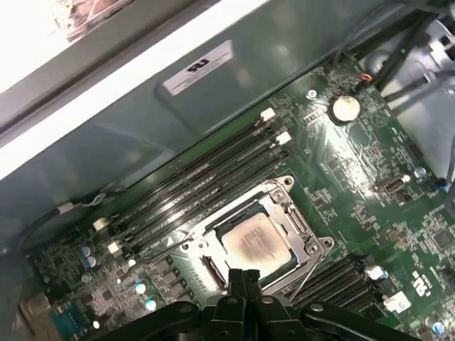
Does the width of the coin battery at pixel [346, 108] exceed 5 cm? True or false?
False.
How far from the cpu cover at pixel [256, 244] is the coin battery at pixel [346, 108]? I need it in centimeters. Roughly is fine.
Looks like 12 cm.
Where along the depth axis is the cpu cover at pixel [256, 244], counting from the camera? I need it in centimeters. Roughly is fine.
I'd say 21 cm.
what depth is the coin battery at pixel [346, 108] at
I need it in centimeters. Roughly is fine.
The coin battery at pixel [346, 108] sits about 21 cm away.
